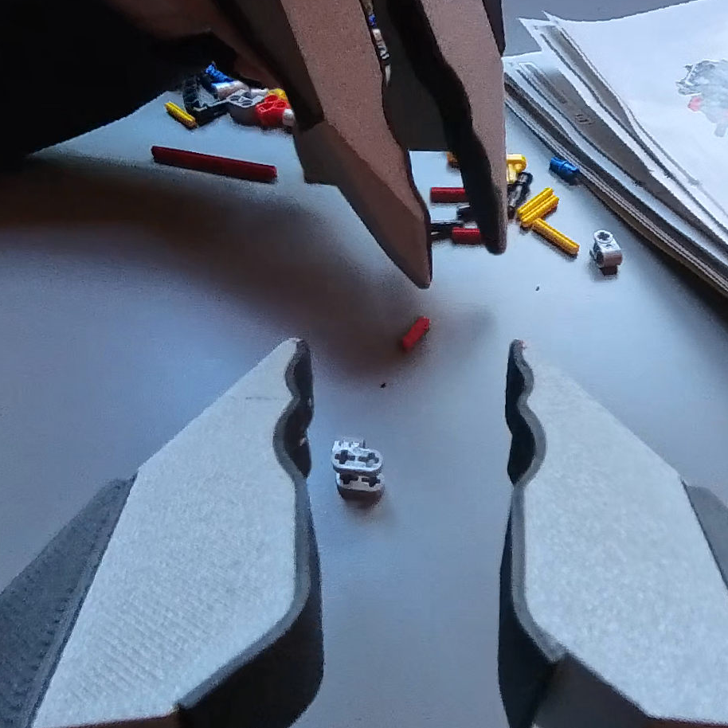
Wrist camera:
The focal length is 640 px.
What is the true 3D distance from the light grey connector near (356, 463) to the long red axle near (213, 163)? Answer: 18.4 cm.
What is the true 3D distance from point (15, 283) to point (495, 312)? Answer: 19.1 cm.
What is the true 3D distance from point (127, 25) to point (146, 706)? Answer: 27.9 cm.
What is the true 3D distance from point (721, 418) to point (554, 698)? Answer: 17.1 cm.
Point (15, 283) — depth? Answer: 27.1 cm.
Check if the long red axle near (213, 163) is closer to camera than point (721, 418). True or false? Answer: False.
